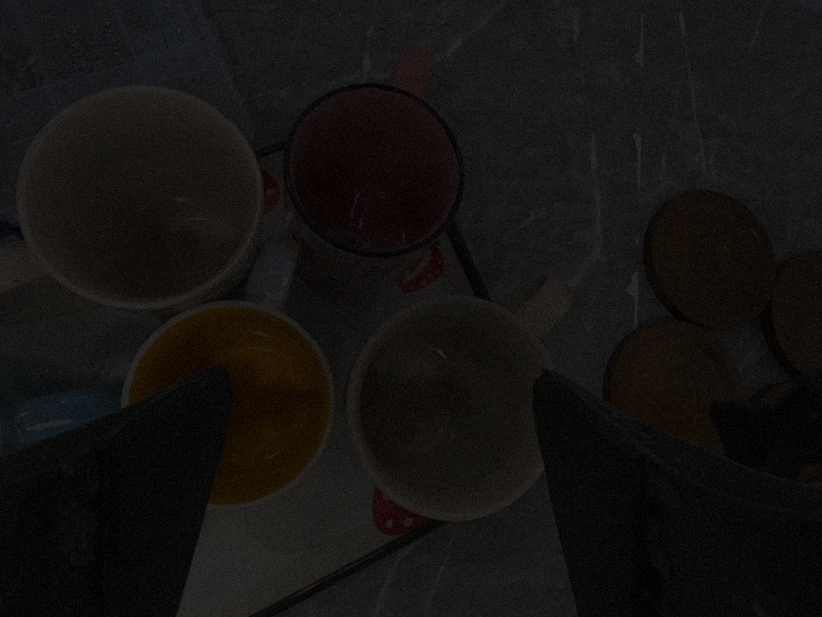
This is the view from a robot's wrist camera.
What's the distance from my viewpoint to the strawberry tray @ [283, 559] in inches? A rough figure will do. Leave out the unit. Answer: 13
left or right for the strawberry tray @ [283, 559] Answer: left
